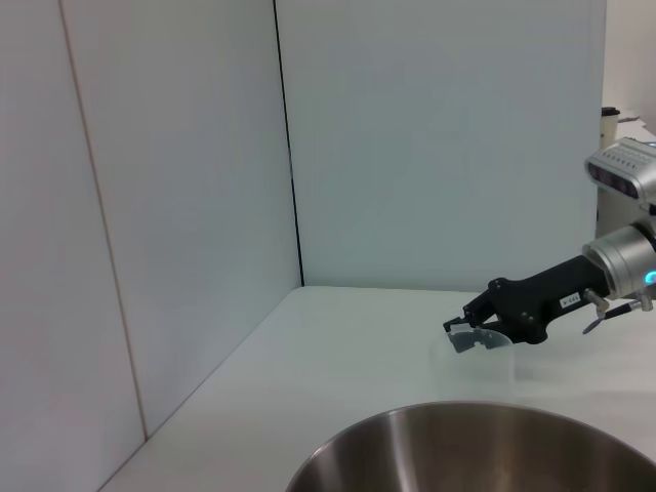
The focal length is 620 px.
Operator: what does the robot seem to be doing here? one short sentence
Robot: A robot arm seems to be handling a clear cup over a white table.
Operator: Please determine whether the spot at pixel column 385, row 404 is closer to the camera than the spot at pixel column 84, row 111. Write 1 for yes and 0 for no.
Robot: 0
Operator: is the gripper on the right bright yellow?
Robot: No, it's black.
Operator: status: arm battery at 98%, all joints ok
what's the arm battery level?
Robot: 98%
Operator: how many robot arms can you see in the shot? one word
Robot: One
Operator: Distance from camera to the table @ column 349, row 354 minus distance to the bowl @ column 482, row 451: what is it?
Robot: 28.8 cm
